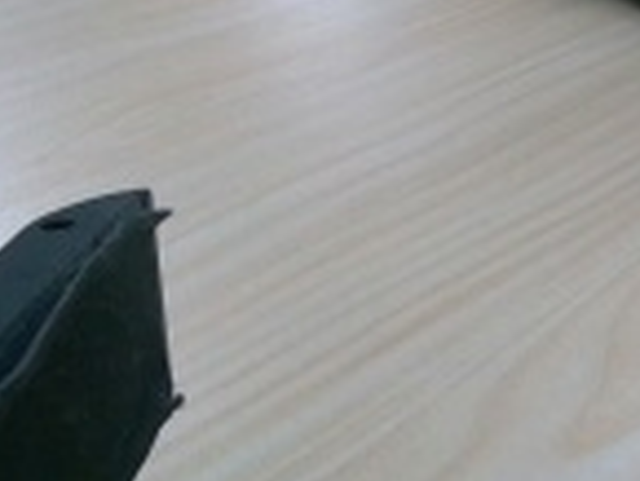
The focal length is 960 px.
The spot at <192, 434> — depth?
Roughly 22 centimetres.
Estimate depth: the spot at <606, 297>.
Roughly 23 centimetres.
closer to camera: the spot at <425, 372> or the spot at <584, 200>?
The spot at <425, 372>.
Need depth of the spot at <465, 333> from the camera.
Roughly 23 centimetres.
what is distance between the spot at <425, 372> and the spot at <28, 408>
Roughly 15 centimetres.
